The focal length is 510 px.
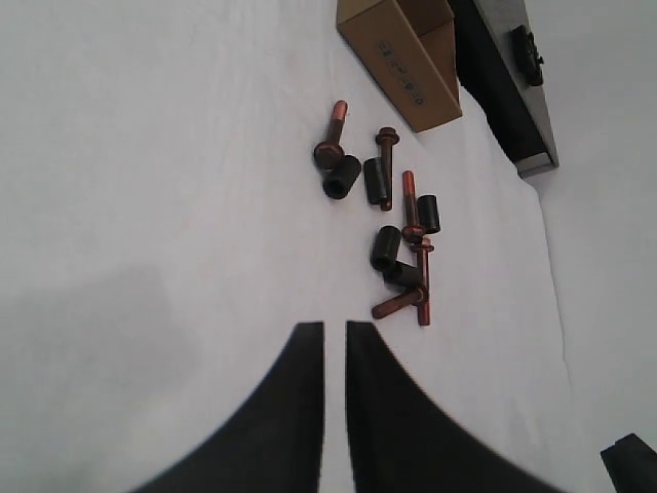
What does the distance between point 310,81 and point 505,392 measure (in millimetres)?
382

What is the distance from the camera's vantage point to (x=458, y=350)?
0.451m

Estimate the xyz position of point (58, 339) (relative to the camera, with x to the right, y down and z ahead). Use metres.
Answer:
(-0.087, 0.037, 0.164)

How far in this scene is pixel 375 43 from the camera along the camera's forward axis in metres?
0.403

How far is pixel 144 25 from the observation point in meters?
0.231

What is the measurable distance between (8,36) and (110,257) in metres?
0.083

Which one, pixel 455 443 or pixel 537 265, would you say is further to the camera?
pixel 537 265

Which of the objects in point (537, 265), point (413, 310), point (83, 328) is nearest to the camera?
point (83, 328)

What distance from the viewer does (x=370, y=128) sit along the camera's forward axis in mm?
415

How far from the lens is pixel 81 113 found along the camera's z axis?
0.631 feet

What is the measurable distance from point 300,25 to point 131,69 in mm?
170

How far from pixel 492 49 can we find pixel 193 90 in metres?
0.571

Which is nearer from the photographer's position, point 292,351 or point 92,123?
point 292,351

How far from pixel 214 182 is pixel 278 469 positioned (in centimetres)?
19.4

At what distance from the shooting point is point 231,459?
66 millimetres

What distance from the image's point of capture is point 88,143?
0.629 feet

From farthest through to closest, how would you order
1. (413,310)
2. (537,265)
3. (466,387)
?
1. (537,265)
2. (466,387)
3. (413,310)

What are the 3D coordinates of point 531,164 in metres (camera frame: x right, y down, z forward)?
(0.376, -0.111, 0.948)

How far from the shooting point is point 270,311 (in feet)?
0.831

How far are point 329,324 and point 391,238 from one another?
9.5 centimetres

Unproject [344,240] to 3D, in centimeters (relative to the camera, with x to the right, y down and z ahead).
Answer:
(1.0, 1.1, 33.4)

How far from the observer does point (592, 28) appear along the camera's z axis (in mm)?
1032

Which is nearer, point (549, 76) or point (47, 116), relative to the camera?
point (47, 116)
